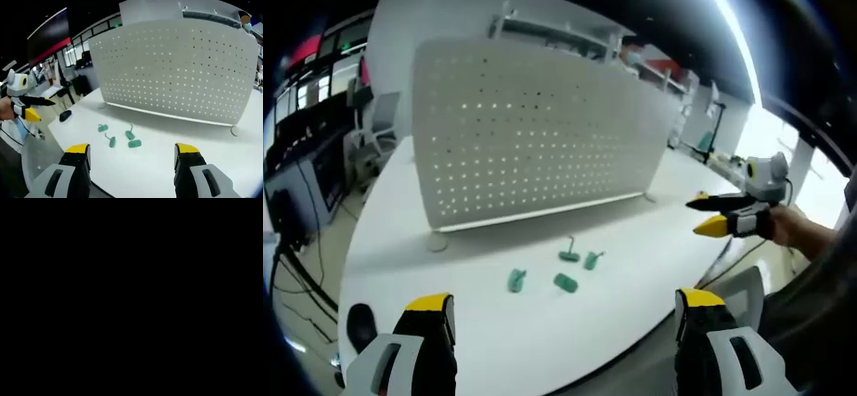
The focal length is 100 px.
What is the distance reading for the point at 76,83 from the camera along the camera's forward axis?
2385 mm

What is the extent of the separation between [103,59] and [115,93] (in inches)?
7.16

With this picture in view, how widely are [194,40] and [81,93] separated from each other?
2.800 metres

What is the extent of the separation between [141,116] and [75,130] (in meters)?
0.323

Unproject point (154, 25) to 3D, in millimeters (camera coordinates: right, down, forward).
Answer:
(70, -228, 240)

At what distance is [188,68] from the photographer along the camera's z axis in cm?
26.2

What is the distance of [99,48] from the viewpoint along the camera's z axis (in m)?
0.386

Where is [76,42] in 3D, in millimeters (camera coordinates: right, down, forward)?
(-3124, -3155, 4226)

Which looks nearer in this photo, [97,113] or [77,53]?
[97,113]

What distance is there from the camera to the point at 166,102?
371 millimetres

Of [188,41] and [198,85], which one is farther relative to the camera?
[198,85]

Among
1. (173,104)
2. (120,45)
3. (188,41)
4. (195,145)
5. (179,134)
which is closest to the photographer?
(188,41)

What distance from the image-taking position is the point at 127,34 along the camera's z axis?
0.296m

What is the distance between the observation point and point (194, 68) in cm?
25.1

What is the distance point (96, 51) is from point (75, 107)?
40.6 centimetres

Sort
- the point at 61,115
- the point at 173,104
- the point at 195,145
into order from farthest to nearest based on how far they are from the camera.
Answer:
the point at 61,115
the point at 173,104
the point at 195,145

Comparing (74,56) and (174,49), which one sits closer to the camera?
(174,49)

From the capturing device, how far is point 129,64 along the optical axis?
1.192ft

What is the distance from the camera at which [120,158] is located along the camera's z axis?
0.270m

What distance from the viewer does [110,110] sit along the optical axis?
0.507 m

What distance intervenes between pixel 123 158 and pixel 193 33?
0.433 meters

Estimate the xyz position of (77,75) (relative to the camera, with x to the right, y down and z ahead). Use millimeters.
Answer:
(-1614, -698, 2596)

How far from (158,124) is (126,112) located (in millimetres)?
168
